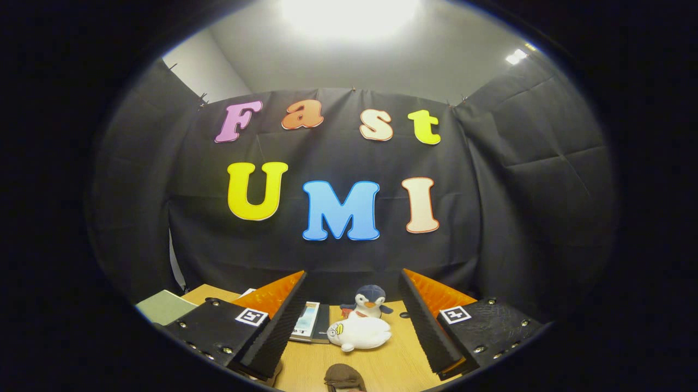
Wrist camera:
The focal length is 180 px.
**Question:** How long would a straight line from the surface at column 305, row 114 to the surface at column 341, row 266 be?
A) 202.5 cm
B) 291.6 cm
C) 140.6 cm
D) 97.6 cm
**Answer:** D

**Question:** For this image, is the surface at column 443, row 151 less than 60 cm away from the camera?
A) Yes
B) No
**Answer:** B

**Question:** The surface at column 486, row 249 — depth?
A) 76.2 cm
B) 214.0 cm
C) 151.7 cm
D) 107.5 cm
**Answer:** A

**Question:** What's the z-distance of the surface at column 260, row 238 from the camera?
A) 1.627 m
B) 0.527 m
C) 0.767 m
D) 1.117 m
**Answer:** C

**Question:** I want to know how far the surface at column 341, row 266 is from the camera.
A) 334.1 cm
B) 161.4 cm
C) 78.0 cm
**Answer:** C

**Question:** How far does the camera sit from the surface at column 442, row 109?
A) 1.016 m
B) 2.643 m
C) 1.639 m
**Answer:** A

